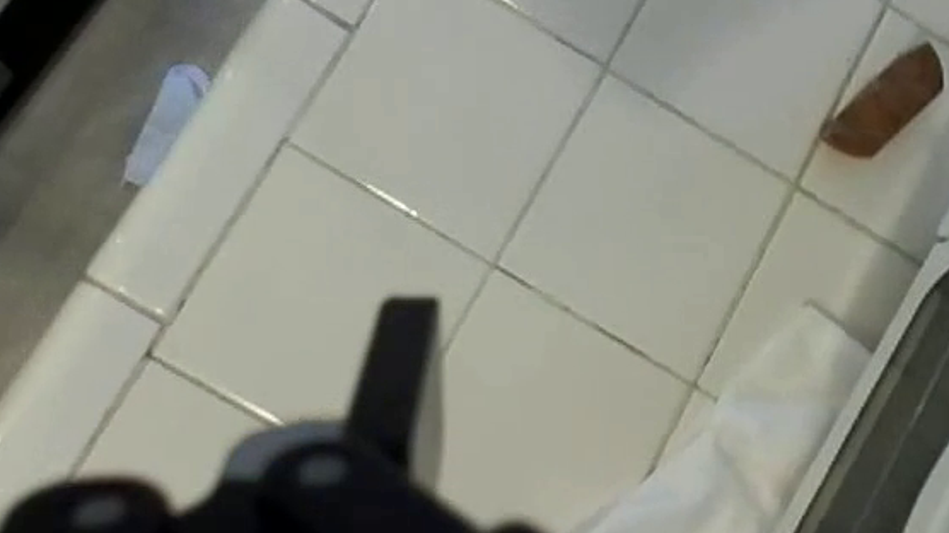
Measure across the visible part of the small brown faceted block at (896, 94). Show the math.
Actual size ~ 6.8 cm
Edge pixels: (838, 149), (938, 56)
Apparent size = sqrt((938 - 838)**2 + (149 - 56)**2) = 137 px
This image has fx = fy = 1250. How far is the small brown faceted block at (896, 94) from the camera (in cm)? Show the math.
Depth = focal length * actual size / apparent size = 1250 * 6.8 / 137 = 62.0 cm
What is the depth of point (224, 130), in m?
0.564
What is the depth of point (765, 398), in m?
0.596
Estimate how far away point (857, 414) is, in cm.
57.4
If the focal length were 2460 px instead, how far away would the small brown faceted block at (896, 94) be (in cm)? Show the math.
Depth = focal length * actual size / apparent size = 2460 * 6.8 / 137 = 122.1 cm
